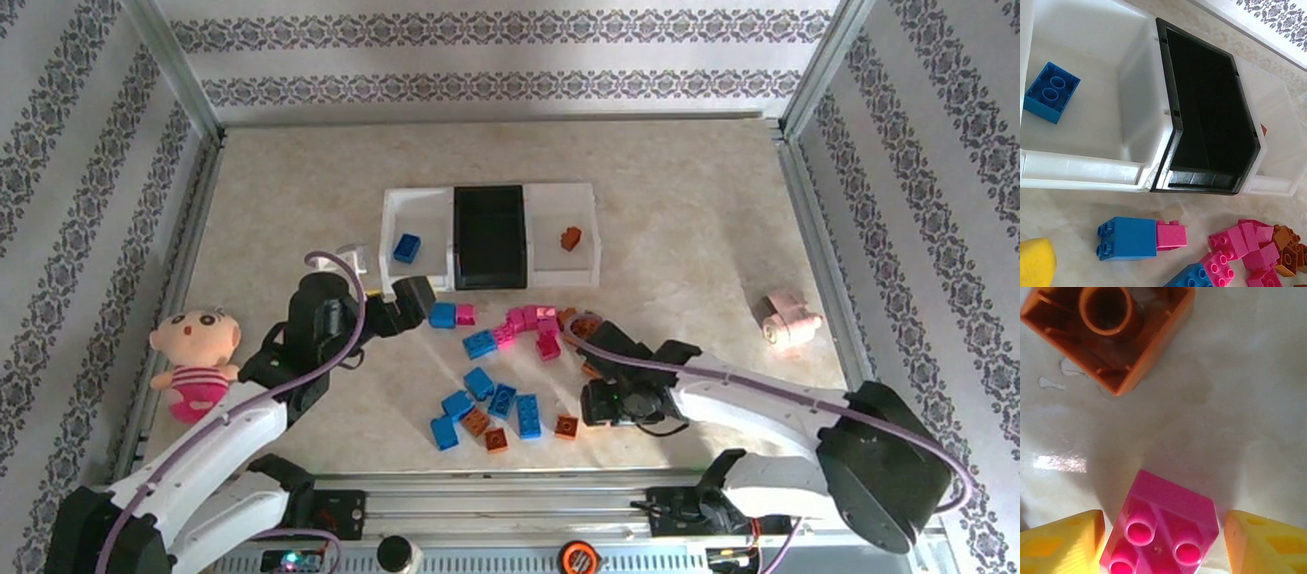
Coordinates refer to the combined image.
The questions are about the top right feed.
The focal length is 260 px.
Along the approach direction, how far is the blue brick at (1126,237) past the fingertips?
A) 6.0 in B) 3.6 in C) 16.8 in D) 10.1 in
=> B
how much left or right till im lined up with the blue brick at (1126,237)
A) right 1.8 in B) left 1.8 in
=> B
